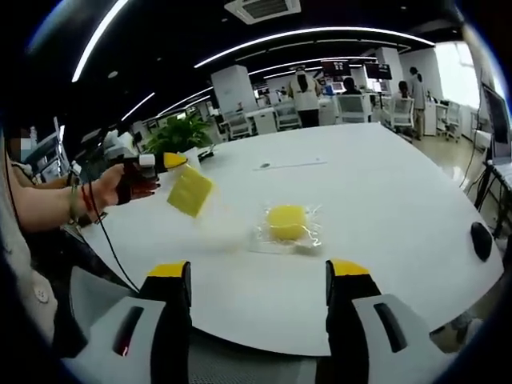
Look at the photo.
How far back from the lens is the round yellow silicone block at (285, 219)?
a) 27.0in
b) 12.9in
b

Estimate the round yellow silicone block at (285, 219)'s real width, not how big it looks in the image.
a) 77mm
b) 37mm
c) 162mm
a

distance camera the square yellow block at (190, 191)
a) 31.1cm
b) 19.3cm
a

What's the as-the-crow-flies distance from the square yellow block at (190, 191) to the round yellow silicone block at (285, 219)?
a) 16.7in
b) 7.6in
b

